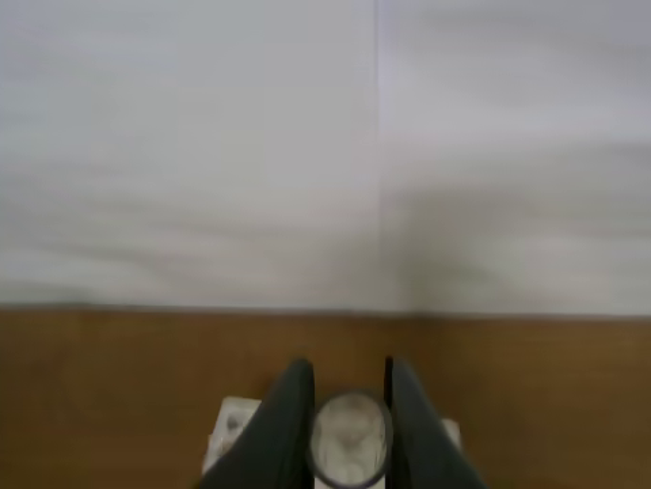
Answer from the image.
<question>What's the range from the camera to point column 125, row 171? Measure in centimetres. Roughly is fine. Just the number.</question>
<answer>36</answer>
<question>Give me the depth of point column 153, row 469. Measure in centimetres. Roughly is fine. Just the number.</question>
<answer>40</answer>
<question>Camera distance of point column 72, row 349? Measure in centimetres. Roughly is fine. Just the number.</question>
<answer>50</answer>
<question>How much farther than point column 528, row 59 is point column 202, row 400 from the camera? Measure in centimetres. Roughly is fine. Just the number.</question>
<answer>18</answer>
